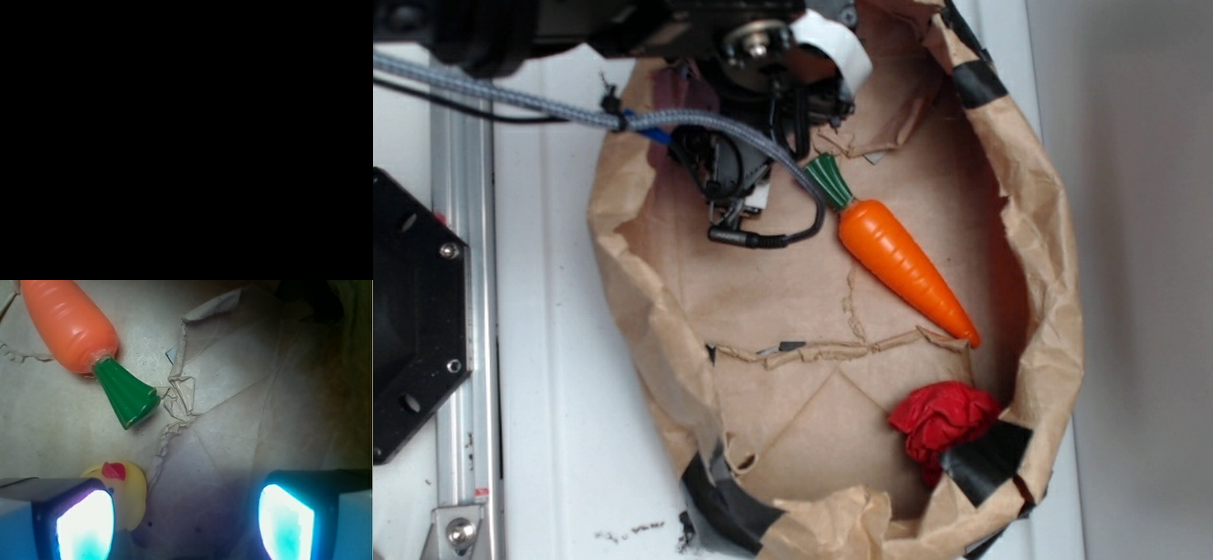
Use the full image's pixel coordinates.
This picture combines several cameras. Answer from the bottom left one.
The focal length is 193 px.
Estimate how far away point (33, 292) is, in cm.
7.9
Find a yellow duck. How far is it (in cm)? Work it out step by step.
Location: (119, 494)
Edge pixels: (104, 463), (142, 518)
Size in pixels = √((142 - 104)² + (518 - 463)²) = 67 px
True size ≈ 2.9 cm
Distance = focal length × true size / size in pixels = 193 × 2.9 / 67 = 8.4 cm
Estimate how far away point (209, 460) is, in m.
0.10
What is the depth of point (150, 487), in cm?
9.9
